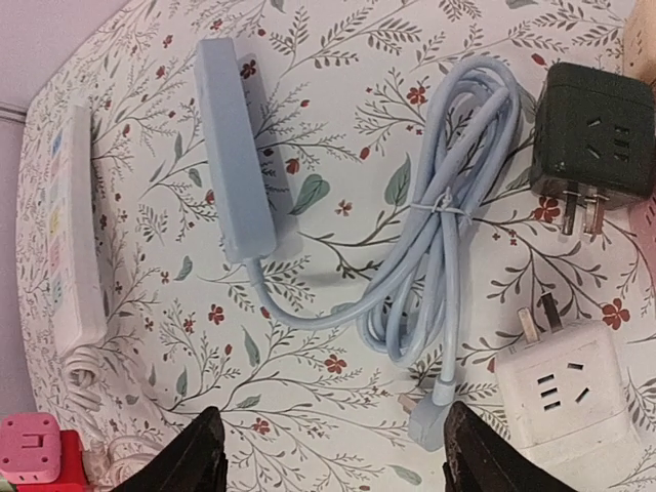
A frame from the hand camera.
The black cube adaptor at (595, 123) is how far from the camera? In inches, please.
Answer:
4.5
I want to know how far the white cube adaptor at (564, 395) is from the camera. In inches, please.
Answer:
4.5
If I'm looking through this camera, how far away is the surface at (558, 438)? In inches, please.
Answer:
4.4
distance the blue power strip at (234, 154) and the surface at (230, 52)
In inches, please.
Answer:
3.5
